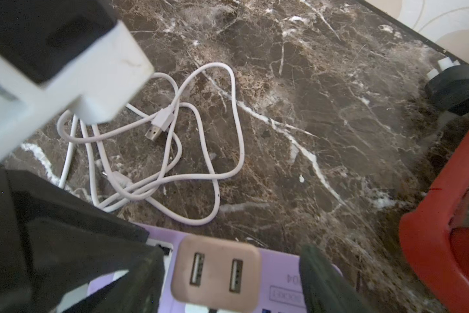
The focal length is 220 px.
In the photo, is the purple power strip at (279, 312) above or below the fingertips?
below

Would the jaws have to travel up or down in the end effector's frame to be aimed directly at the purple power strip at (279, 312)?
down

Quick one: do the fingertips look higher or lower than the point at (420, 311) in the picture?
higher

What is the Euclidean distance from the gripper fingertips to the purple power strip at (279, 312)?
about 6.7 cm

